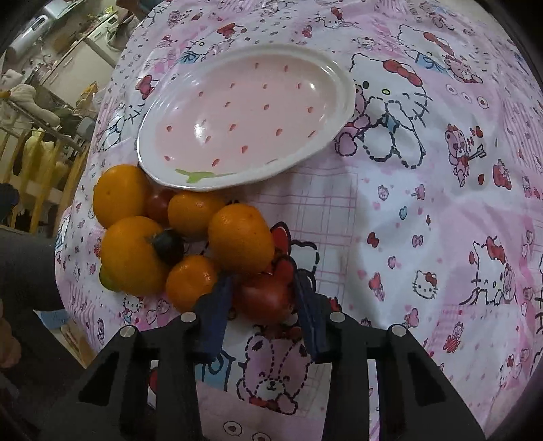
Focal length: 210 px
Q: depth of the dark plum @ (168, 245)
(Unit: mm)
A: 128 mm
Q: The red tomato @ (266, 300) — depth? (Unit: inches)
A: 4.4 in
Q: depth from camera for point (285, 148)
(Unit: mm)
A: 147 mm
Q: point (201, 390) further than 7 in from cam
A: No
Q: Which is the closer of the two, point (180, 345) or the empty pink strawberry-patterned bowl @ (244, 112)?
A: Point (180, 345)
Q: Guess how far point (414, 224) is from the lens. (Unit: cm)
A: 10.7 cm
